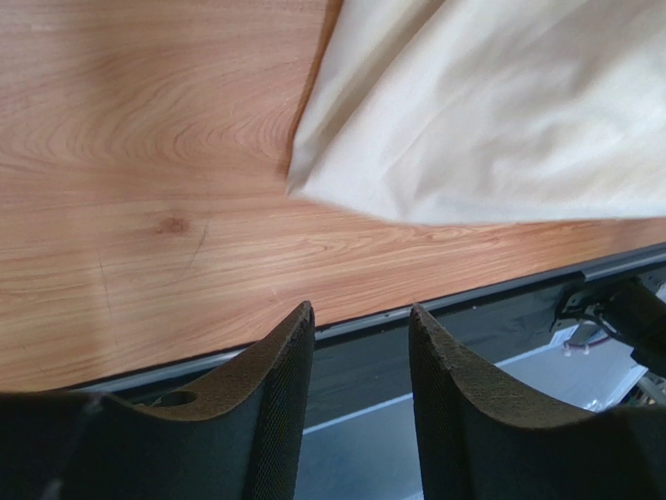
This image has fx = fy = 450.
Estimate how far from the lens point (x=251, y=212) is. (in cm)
Around 27.2 cm.
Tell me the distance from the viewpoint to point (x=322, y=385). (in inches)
Around 16.3 in.
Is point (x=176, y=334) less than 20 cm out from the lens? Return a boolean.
False
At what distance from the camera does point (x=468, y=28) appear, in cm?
Around 24.8 cm.
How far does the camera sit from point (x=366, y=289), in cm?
Around 36.0 cm.
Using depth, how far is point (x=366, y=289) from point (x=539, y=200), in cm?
Around 15.9 cm.
